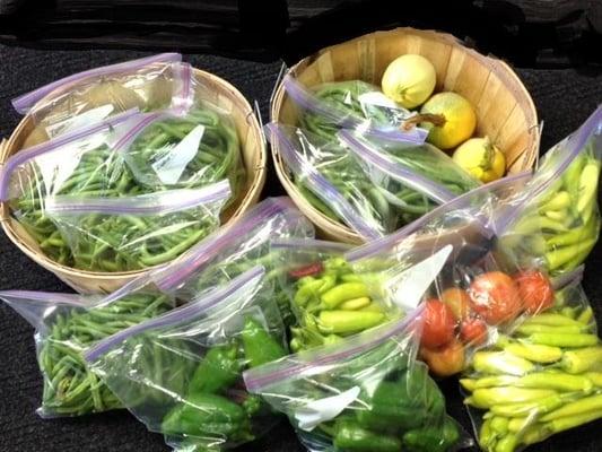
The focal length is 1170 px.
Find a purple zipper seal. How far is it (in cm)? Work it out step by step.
Position in the image: (140, 199)
Edges: (48, 208), (228, 194)
Span in pixels = √((228 − 48)² + (208 − 194)²) = 181 px
Real span ≈ 25.9 cm
Depth = focal length × real span ÷ span in pixels = 1170 × 25.9 ÷ 181 = 167.4 cm
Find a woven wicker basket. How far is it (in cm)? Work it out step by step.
Position in the image: (453, 76)
Edges: (272, 105), (525, 92)
Span in pixels = √((525 − 272)² + (105 − 92)²) = 253 px
Real span ≈ 39.2 cm
Depth = focal length × real span ÷ span in pixels = 1170 × 39.2 ÷ 253 = 181.3 cm
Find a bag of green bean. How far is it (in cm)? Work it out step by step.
Position in the image: (136, 225)
Edges: (61, 234), (219, 214)
Span in pixels = √((219 − 61)² + (234 − 214)²) = 159 px
Real span ≈ 22.8 cm
Depth = focal length × real span ÷ span in pixels = 1170 × 22.8 ÷ 159 = 167.8 cm
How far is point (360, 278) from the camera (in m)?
1.651
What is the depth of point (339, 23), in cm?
186.4
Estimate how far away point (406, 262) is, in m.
1.655
